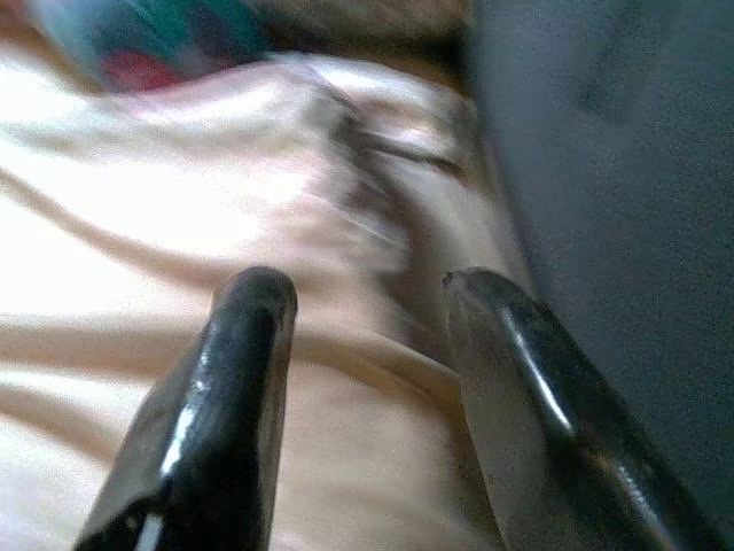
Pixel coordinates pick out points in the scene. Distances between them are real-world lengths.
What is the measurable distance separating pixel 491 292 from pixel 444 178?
18.00 inches

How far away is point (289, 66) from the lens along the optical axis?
0.436 m

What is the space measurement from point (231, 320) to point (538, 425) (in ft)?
0.152

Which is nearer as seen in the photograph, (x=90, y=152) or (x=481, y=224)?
(x=90, y=152)

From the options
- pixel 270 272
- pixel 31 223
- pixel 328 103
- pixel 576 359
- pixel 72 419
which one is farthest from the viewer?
pixel 328 103

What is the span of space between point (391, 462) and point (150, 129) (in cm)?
34.4

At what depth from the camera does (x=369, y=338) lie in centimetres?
23.6

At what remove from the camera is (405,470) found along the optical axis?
201 millimetres

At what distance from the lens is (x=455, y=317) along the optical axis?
0.099 meters

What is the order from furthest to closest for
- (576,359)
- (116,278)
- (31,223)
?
(31,223)
(116,278)
(576,359)

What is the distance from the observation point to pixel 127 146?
1.271 feet

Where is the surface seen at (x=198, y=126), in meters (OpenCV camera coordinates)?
(-0.140, -0.117, 0.392)

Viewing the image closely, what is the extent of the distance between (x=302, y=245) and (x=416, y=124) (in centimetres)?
32.7

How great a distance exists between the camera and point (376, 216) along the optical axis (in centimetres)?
33.5

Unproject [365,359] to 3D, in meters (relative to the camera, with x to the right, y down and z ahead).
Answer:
(0.000, 0.047, 0.234)

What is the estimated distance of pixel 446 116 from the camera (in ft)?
1.899

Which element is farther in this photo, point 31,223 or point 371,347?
point 31,223

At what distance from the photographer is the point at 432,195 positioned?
0.502 m

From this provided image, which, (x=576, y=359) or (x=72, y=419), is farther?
(x=72, y=419)

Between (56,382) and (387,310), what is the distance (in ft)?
0.560

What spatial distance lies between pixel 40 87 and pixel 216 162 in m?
0.232

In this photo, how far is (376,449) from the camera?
0.671ft

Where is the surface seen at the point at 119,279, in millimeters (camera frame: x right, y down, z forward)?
(-144, 8, 273)
